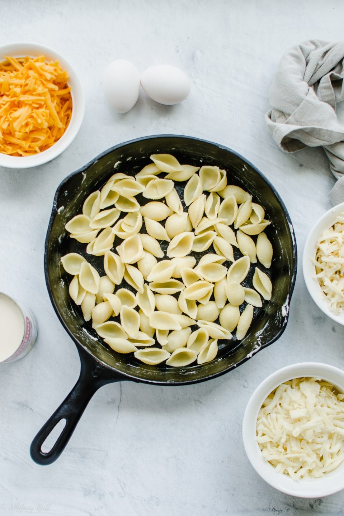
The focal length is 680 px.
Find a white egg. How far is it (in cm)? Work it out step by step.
Position in the image: (121, 85)
Edge pixels: (121, 59), (122, 112)
Size in the image = √((122 − 121)² + (112 − 59)²) = 53 px
Physical size ≈ 5.7 cm
Distance = focal length × physical size ÷ size in the image = 680 × 5.7 ÷ 53 = 73.1 cm
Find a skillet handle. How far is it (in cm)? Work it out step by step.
Position in the image: (71, 410)
Edge pixels: (37, 463), (99, 365)
Size in the image = √((99 − 37)² + (463 − 365)²) = 116 px
Physical size ≈ 11.6 cm
Distance = focal length × physical size ÷ size in the image = 680 × 11.6 ÷ 116 = 68.0 cm
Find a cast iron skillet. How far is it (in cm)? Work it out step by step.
Position in the image: (86, 336)
Edge pixels: (35, 460), (239, 156)
Size in the image = √((239 − 35)² + (460 − 156)²) = 366 px
Physical size ≈ 39.4 cm
Distance = focal length × physical size ÷ size in the image = 680 × 39.4 ÷ 366 = 73.2 cm
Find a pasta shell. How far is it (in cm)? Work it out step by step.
Position in the image: (244, 322)
Edge pixels: (238, 340), (250, 305)
Size in the image = √((250 − 238)² + (340 − 305)²) = 37 px
Physical size ≈ 4.0 cm
Distance = focal length × physical size ÷ size in the image = 680 × 4.0 ÷ 37 = 73.5 cm
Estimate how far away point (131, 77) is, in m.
0.730
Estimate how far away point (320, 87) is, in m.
0.745
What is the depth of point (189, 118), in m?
0.765
